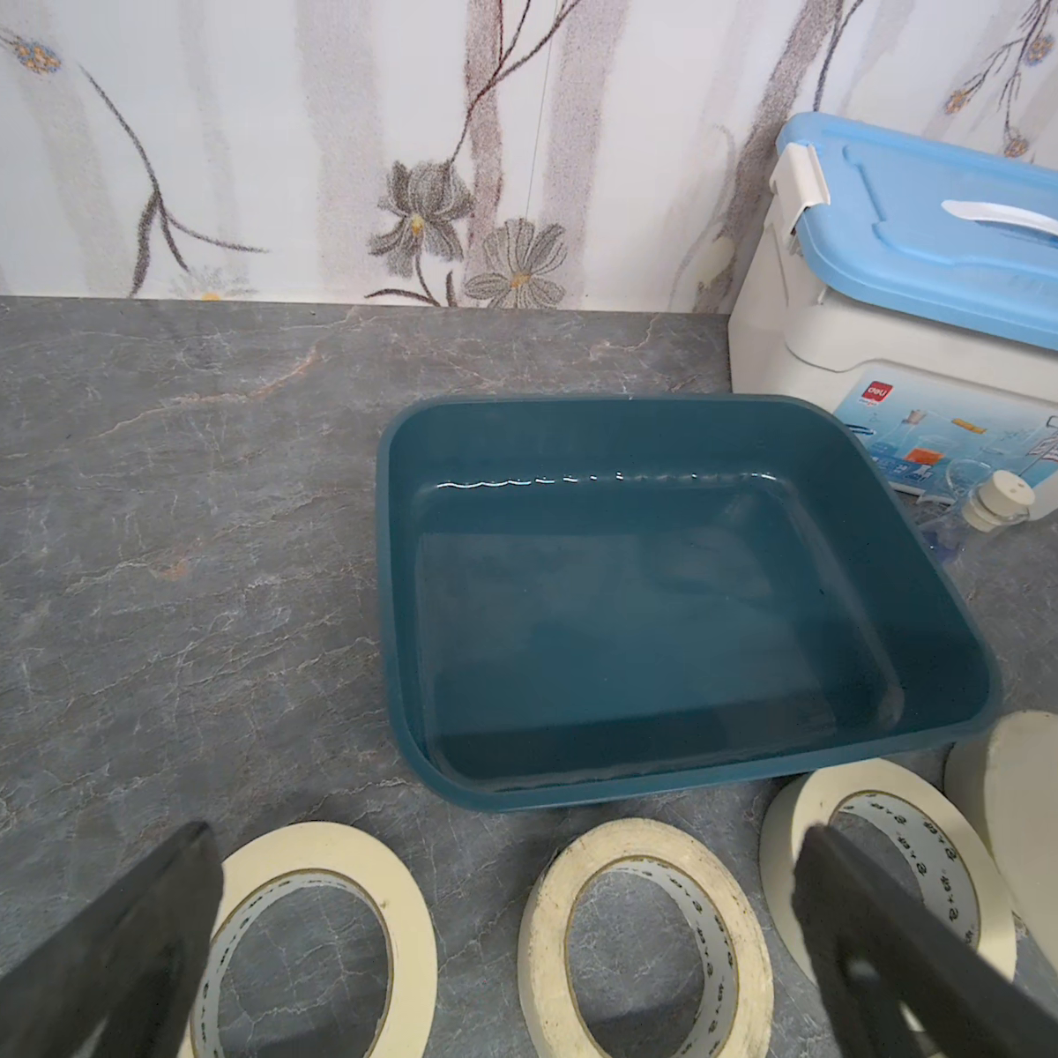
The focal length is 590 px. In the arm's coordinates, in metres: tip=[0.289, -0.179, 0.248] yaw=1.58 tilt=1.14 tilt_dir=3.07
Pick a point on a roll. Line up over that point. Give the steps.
Roll: pixel (641, 846)
Spot straight below the gripper: (423, 955)
Error right in the image ~ 0.103 m
Error up in the image ~ 0.041 m
Image right, in the arm's axes = (cos(yaw), sin(yaw)) = (cos(1.58), sin(1.58)) = (-0.009, 1.000)
Image up, in the arm's axes = (-sin(yaw), cos(yaw)) = (-1.000, -0.009)
Move = error right * image right + error up * image up = 0.103 * (-0.009, 1.000) + 0.041 * (-1.000, -0.009) = (-0.042, 0.103) m
Goal = tip + move = (0.289, -0.179) + (-0.042, 0.103) = (0.247, -0.076) m
Length of the move = sqrt((-0.042)**2 + 0.103**2) = 0.111 m
Already lined up (within 0.02 m)? 0.111 >= 0.02, so no
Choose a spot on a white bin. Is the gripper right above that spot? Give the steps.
White bin: pixel (994, 306)
Spot straight below the gripper: (423, 955)
Error right in the image ~ 0.318 m
Error up in the image ~ 0.300 m
Image right, in the arm's axes = (cos(yaw), sin(yaw)) = (cos(1.58), sin(1.58)) = (-0.009, 1.000)
Image up, in the arm's axes = (-sin(yaw), cos(yaw)) = (-1.000, -0.009)
Move = error right * image right + error up * image up = 0.318 * (-0.009, 1.000) + 0.300 * (-1.000, -0.009) = (-0.303, 0.315) m
Goal = tip + move = (0.289, -0.179) + (-0.303, 0.315) = (-0.014, 0.136) m
Length of the move = sqrt((-0.303)**2 + 0.315**2) = 0.437 m
Lined up (within 0.02 m)? 0.437 >= 0.02, so no
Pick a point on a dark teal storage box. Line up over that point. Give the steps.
Dark teal storage box: pixel (671, 607)
Spot straight below the gripper: (423, 955)
Error right in the image ~ 0.157 m
Error up in the image ~ 0.187 m
Image right, in the arm's axes = (cos(yaw), sin(yaw)) = (cos(1.58), sin(1.58)) = (-0.009, 1.000)
Image up, in the arm's axes = (-sin(yaw), cos(yaw)) = (-1.000, -0.009)
Move = error right * image right + error up * image up = 0.157 * (-0.009, 1.000) + 0.187 * (-1.000, -0.009) = (-0.188, 0.155) m
Goal = tip + move = (0.289, -0.179) + (-0.188, 0.155) = (0.101, -0.024) m
Length of the move = sqrt((-0.188)**2 + 0.155**2) = 0.244 m
Already lined up (within 0.02 m)? 0.244 >= 0.02, so no
